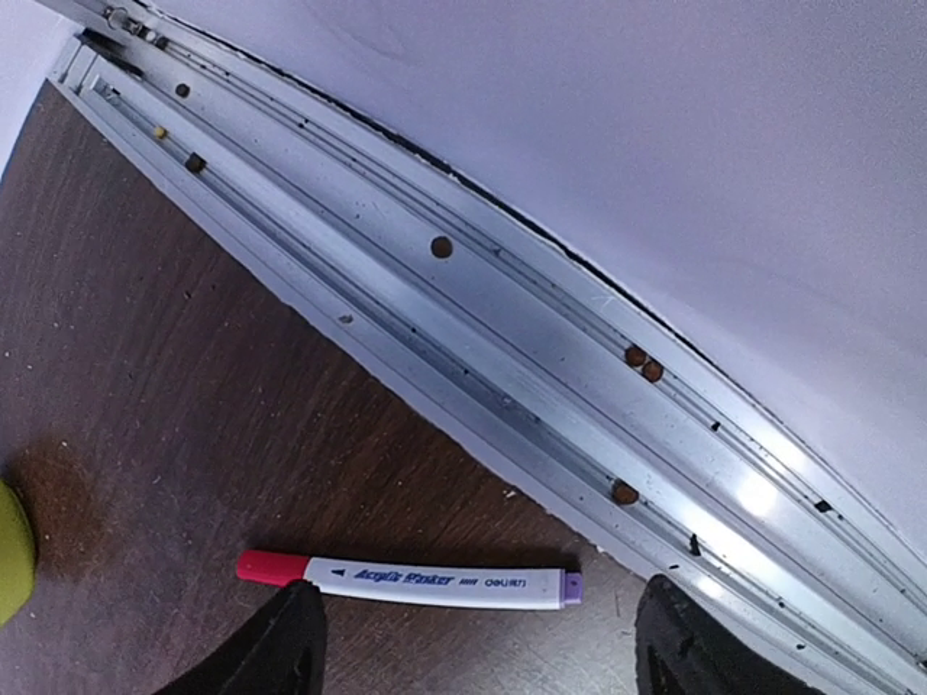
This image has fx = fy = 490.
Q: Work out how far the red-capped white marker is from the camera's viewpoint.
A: 5.7 inches
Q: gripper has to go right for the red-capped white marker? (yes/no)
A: no
